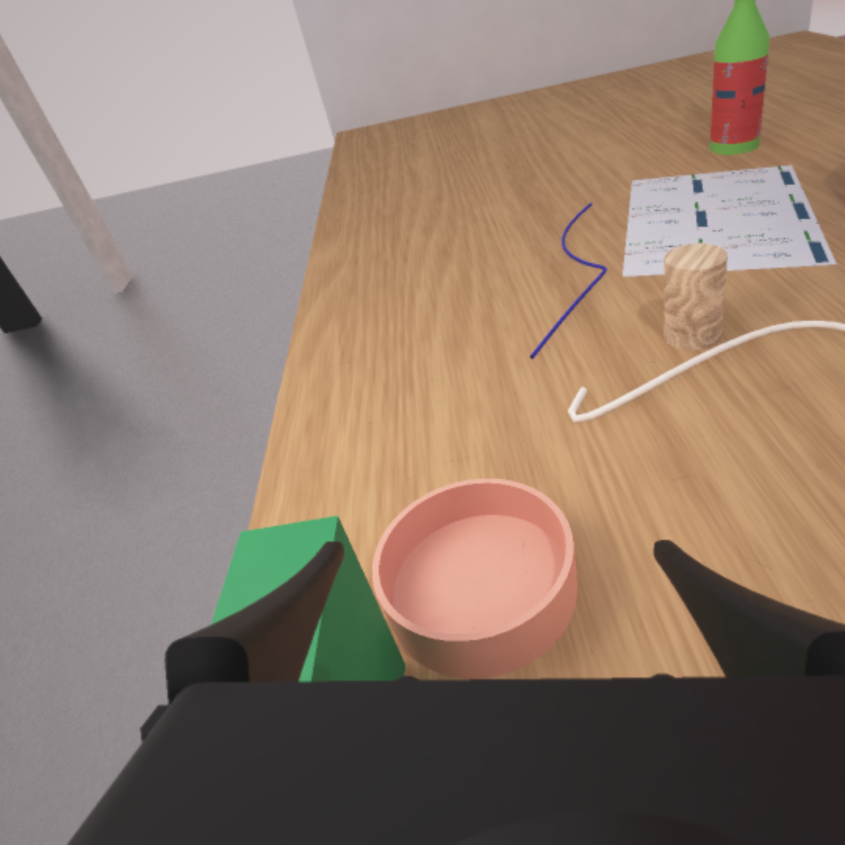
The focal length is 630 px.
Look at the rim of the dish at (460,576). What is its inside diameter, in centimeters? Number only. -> 11
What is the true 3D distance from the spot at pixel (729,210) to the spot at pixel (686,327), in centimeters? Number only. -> 31
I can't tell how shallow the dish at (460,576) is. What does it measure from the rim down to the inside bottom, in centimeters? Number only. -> 3
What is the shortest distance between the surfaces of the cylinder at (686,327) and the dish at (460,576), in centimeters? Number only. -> 24
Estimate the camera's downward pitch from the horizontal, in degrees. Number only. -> 36
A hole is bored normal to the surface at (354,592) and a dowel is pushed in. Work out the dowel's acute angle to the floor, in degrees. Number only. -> 0
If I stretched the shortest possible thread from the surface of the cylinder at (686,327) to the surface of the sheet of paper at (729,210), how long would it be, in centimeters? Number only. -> 10
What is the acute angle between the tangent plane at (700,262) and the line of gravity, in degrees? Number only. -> 88
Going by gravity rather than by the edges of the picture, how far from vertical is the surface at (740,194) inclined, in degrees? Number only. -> 90
